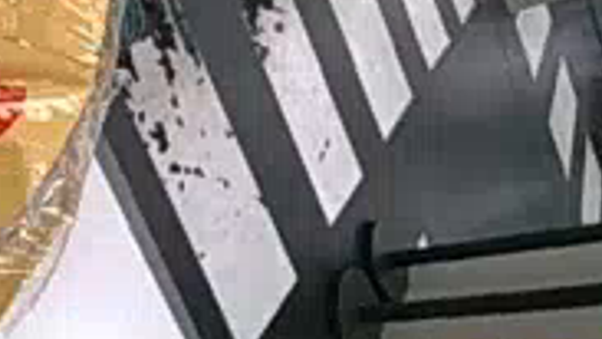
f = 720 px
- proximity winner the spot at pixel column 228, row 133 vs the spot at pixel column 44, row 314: spot at pixel column 44, row 314
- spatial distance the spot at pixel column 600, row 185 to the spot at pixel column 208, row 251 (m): 7.44
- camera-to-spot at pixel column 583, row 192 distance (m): 7.44
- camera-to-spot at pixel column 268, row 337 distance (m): 2.05
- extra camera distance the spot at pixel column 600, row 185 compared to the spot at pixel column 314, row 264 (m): 6.13
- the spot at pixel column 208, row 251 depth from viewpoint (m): 1.88
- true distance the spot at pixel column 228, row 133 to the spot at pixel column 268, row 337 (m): 0.59
